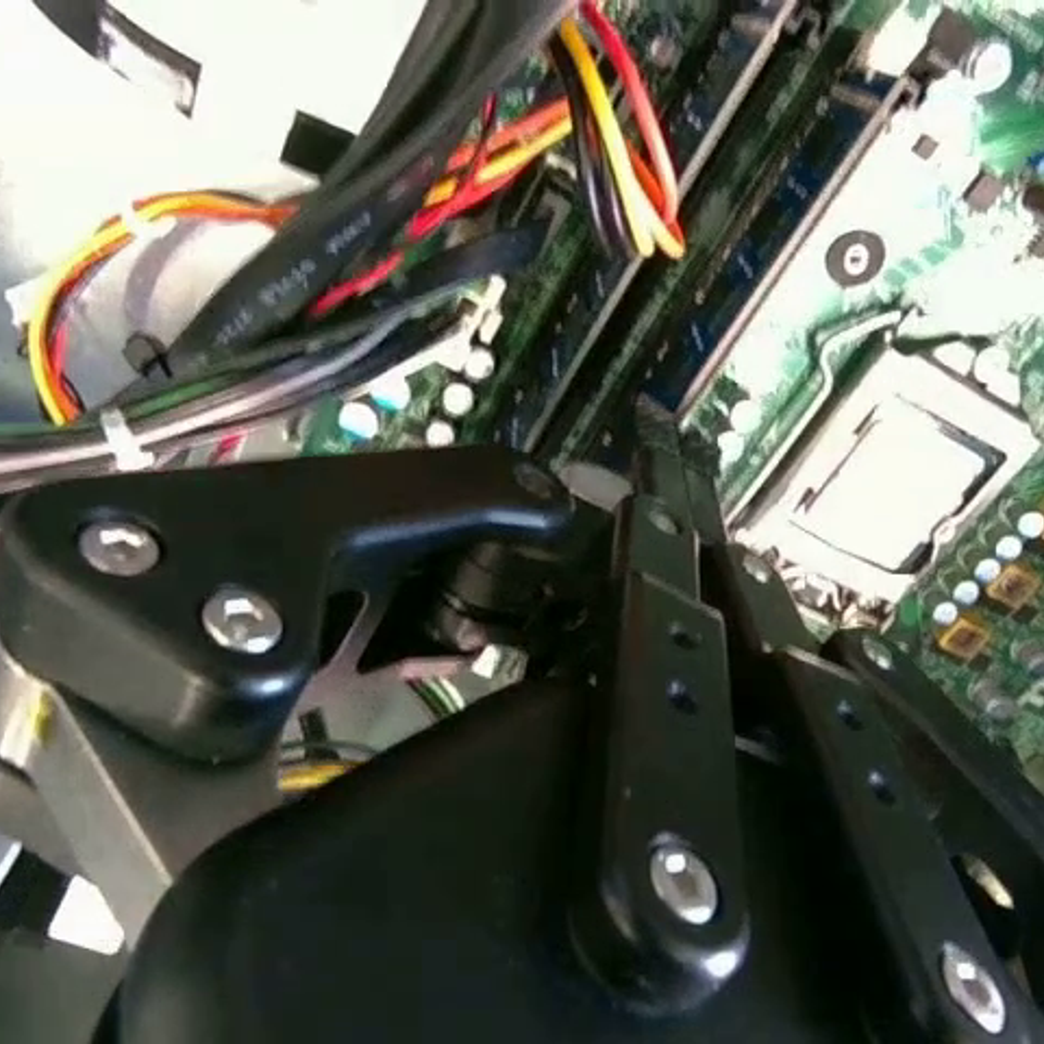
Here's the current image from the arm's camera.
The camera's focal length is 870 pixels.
<question>From the camera, how far is the processor socket at pixel (x=912, y=451), in m? Just the number.</question>
<answer>0.186</answer>
<question>Could you tell me whether the processor socket at pixel (x=912, y=451) would fit into a gap 0.11 m wide?</question>
<answer>yes</answer>
